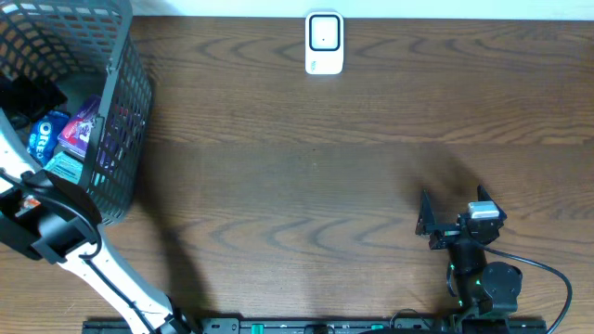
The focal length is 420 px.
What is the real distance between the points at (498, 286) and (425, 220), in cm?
15.4
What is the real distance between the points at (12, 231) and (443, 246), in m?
0.635
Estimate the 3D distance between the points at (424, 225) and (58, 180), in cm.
54.2
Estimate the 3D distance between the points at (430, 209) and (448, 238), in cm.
5.9
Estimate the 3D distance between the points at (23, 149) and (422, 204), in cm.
61.9
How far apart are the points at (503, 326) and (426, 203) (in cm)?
21.9
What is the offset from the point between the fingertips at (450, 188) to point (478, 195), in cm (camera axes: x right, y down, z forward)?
4.9, 1.2, -0.2
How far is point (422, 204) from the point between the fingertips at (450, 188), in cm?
5.9
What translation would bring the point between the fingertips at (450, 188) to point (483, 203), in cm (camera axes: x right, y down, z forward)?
5.6, 2.6, -0.6
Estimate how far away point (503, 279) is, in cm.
59.5
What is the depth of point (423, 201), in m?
0.747
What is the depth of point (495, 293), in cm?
58.7
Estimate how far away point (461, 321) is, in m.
0.648
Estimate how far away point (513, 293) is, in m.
0.587
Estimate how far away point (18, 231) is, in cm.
50.0
